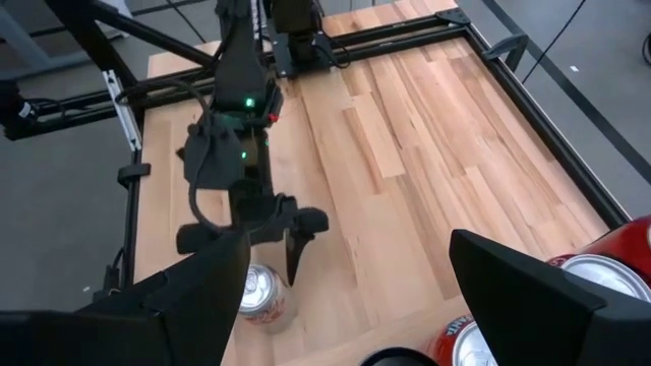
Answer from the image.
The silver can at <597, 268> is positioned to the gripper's right.
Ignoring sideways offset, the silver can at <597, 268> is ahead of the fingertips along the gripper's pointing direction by 8.3 cm.
